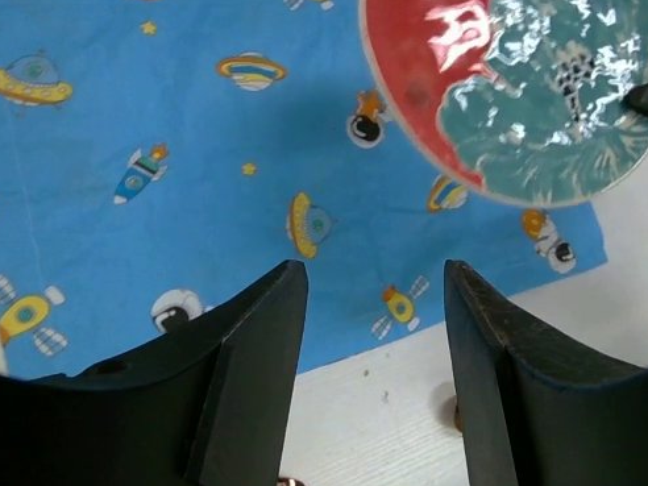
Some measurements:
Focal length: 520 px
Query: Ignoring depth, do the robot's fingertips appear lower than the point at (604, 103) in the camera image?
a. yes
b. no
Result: a. yes
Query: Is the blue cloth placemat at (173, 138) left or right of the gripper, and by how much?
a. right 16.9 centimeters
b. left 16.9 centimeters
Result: b. left 16.9 centimeters
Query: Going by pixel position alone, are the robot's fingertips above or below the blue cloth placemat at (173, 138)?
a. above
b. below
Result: b. below
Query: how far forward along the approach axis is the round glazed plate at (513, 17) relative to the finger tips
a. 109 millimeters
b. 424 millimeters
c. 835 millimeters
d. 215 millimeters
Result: d. 215 millimeters
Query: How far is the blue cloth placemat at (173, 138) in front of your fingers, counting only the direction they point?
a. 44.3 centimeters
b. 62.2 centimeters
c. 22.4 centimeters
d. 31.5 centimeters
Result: c. 22.4 centimeters
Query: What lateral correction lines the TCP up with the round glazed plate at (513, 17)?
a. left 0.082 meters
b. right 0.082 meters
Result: b. right 0.082 meters
